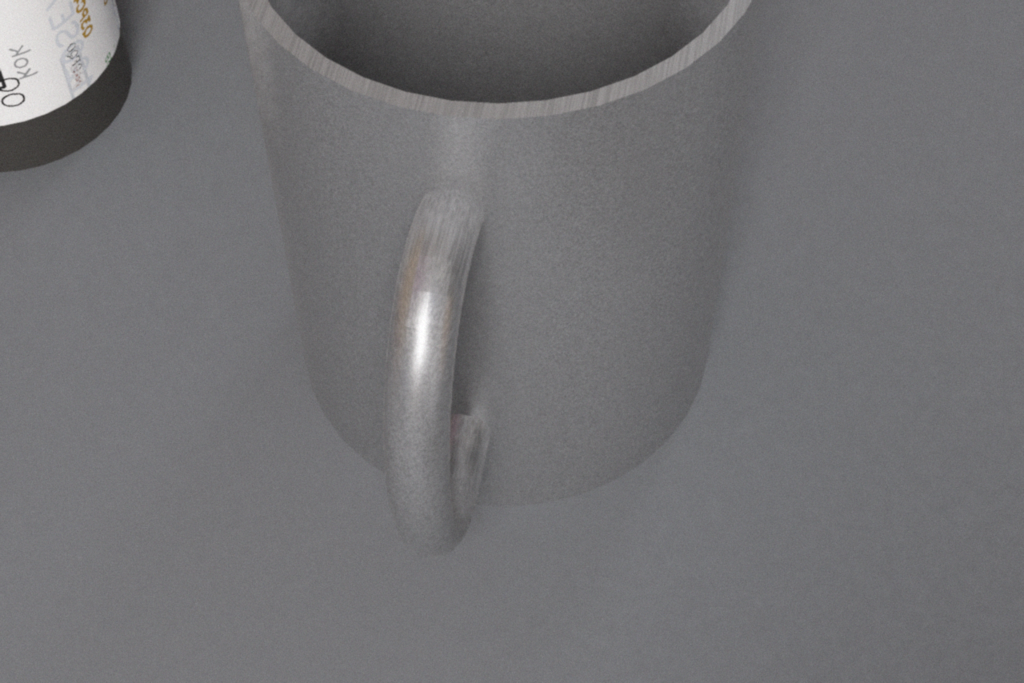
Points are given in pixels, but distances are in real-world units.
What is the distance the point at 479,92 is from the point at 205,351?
78 mm

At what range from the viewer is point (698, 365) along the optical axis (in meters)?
0.333

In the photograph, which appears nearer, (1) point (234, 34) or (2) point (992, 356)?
(2) point (992, 356)

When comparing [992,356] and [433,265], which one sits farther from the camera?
[992,356]

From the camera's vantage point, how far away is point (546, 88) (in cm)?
35.1

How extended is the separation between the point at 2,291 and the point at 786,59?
185 millimetres

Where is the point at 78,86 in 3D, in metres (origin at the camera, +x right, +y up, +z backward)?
(-0.095, 0.056, -0.373)

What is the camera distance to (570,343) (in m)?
0.289

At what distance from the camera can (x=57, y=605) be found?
320 millimetres

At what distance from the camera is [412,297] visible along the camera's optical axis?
0.244 m

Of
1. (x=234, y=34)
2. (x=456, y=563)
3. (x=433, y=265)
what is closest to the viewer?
(x=433, y=265)

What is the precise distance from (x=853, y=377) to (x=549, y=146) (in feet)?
0.412

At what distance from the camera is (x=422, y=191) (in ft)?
0.843

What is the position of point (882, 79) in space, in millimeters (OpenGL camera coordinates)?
(86, 61, -396)

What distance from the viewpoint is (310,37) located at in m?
0.310

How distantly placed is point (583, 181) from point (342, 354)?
0.244ft

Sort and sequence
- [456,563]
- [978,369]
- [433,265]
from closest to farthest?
1. [433,265]
2. [456,563]
3. [978,369]

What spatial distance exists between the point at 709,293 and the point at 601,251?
0.049 m

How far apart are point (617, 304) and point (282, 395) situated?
0.297 feet

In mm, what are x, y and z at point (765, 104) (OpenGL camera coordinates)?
(58, 55, -392)

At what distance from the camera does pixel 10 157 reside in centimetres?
37.8

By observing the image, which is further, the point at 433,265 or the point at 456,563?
the point at 456,563

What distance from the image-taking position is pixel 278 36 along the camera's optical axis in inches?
9.87
